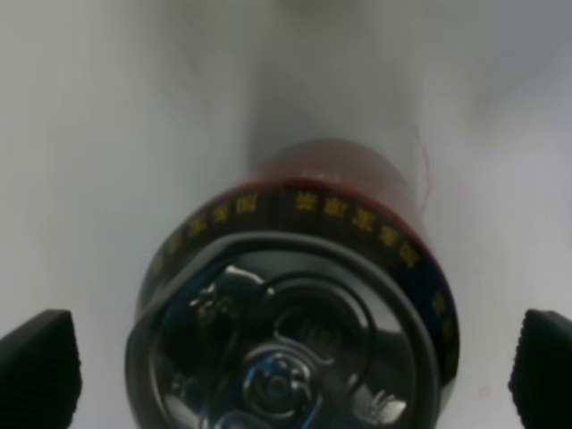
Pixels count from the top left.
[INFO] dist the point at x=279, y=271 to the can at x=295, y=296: 0.5 cm.
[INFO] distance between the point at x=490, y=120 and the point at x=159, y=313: 14.0 cm.
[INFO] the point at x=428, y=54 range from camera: 18.6 cm.
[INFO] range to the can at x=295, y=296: 9.1 cm.
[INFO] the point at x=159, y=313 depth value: 9.5 cm.
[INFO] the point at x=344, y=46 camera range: 18.9 cm.
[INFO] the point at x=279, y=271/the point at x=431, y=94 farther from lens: The point at x=431, y=94.
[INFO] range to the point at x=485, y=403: 20.8 cm.
